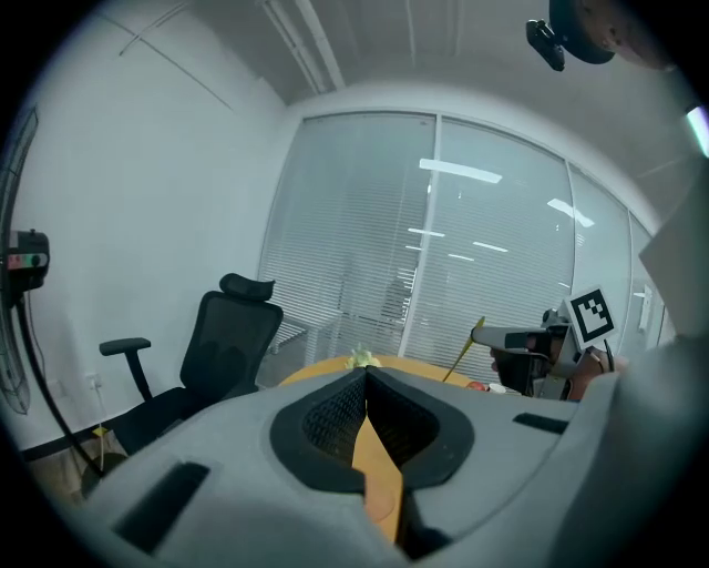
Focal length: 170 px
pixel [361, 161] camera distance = 37 inches
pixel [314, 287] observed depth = 40 inches
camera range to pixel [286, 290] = 42 inches
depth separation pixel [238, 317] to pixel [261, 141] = 5 inches
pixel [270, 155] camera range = 39 inches
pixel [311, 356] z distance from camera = 41 inches
